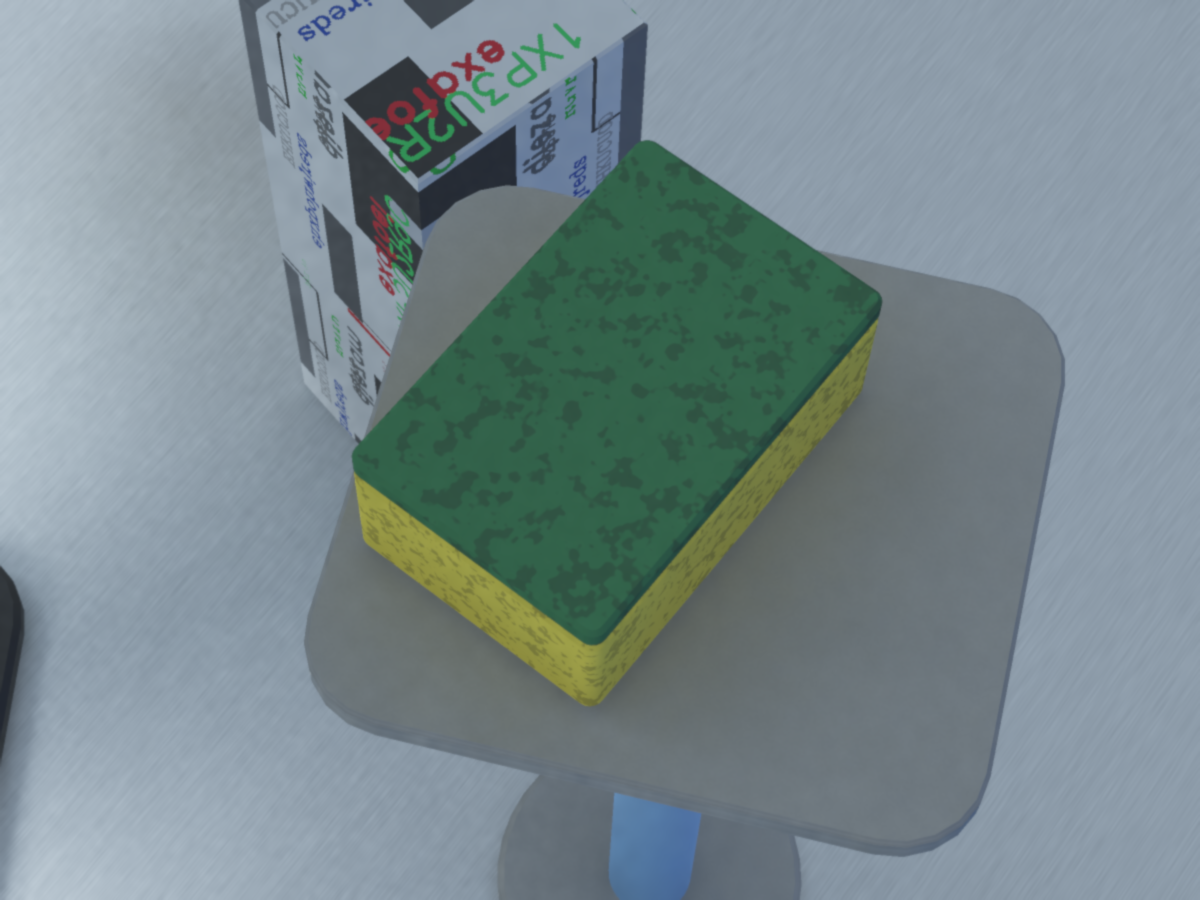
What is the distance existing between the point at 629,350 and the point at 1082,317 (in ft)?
1.25

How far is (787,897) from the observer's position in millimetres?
770

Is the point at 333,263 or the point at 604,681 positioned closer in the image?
the point at 604,681

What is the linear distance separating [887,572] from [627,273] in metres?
0.08

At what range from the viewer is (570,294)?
517 mm

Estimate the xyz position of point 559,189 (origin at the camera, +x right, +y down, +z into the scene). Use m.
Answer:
(-0.010, -0.067, 0.693)

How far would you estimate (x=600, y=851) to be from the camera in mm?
774

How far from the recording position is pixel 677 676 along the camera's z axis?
0.53m

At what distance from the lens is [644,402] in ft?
1.66

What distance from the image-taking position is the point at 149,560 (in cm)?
82.0

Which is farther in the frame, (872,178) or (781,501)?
(872,178)

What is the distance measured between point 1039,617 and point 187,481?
0.27m

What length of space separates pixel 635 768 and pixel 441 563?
0.05 m

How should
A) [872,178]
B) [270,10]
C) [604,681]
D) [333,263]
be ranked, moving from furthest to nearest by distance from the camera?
[872,178] > [333,263] > [270,10] > [604,681]

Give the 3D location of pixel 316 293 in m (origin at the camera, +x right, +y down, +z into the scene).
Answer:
(-0.081, -0.045, 0.770)

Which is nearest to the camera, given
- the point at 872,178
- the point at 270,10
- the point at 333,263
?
the point at 270,10

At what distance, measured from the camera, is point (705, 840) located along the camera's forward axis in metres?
0.78

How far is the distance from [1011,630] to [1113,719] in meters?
0.29

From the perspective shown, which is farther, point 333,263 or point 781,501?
point 333,263

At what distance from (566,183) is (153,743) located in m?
0.22

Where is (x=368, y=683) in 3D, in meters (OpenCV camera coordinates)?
(-0.045, 0.045, 0.523)

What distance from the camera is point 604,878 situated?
2.529 feet

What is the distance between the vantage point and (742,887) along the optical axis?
0.77m
